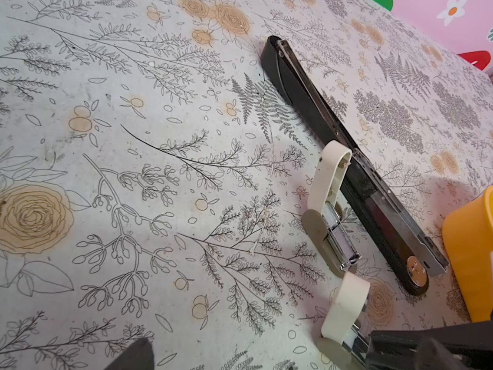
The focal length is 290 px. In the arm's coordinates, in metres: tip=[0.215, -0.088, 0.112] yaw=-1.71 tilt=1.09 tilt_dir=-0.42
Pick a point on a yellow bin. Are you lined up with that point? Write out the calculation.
Yellow bin: pixel (471, 236)
Spot straight below the gripper: (198, 367)
Gap right in the image ~ 0.270 m
Gap up in the image ~ 0.116 m
Image right, in the arm's axes = (cos(yaw), sin(yaw)) = (cos(-1.71), sin(-1.71)) = (-0.139, -0.990)
Image up, in the arm's axes = (-sin(yaw), cos(yaw)) = (0.990, -0.139)
Move = gap right * image right + gap up * image up = 0.270 * (-0.139, -0.990) + 0.116 * (0.990, -0.139) = (0.077, -0.283) m
Goal = tip + move = (0.215, -0.088) + (0.077, -0.283) = (0.292, -0.371) m
Length of the move = sqrt(0.077**2 + (-0.283)**2) = 0.293 m
Lined up (within 0.02 m)? 0.293 >= 0.02, so no
